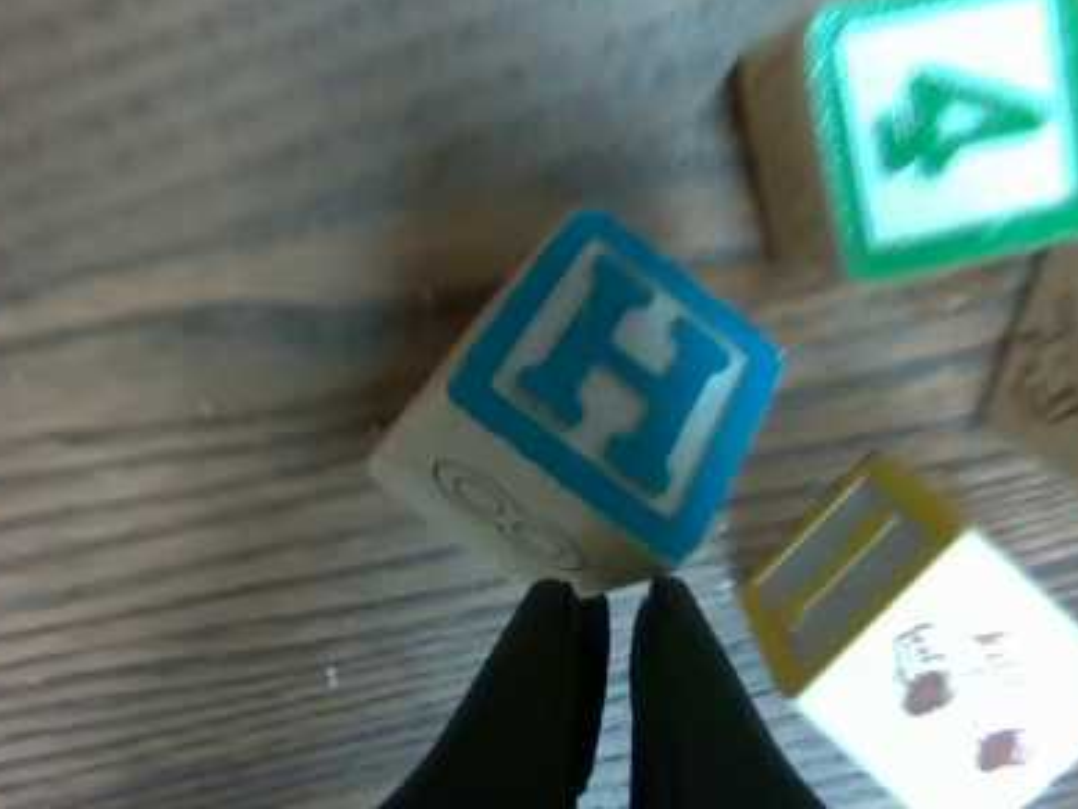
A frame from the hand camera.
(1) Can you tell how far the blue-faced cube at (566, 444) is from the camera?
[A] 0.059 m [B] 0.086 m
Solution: B
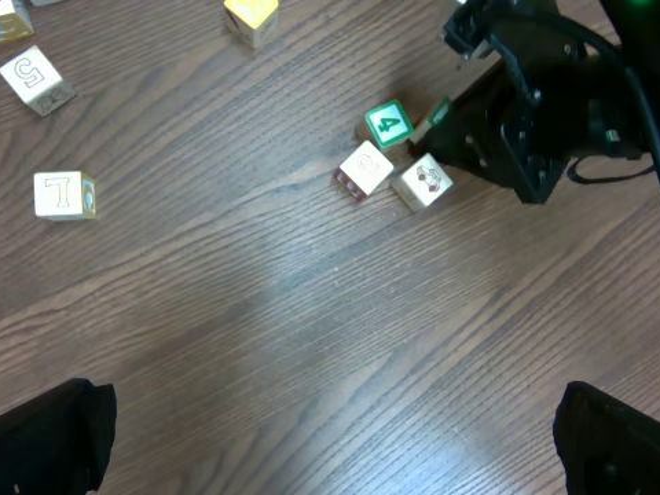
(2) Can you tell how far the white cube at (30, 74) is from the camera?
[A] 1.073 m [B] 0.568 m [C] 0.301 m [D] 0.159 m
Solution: C
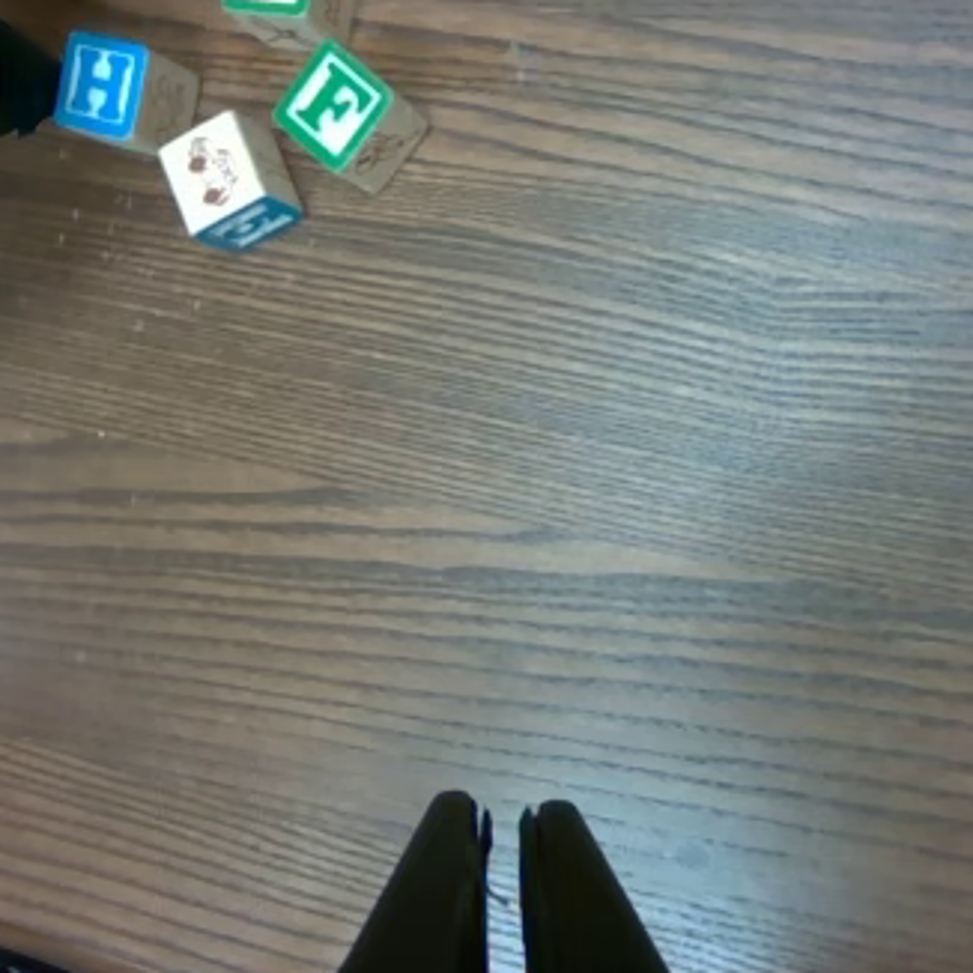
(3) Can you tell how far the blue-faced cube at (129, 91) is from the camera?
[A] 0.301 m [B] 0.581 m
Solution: A
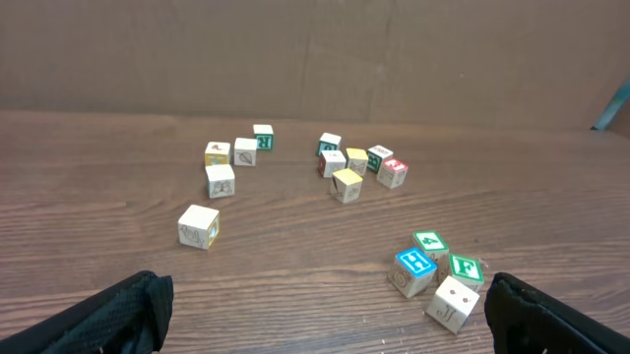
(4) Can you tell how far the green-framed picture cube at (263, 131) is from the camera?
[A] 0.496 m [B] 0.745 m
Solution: A
